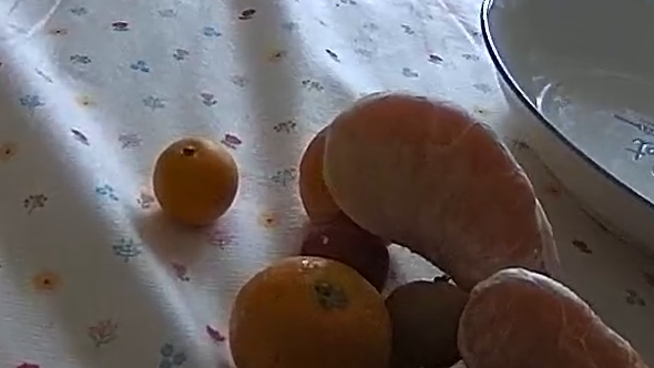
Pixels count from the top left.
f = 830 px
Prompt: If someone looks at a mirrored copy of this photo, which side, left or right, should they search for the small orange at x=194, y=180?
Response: Right.

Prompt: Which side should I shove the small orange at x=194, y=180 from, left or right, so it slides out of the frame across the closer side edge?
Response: Right.

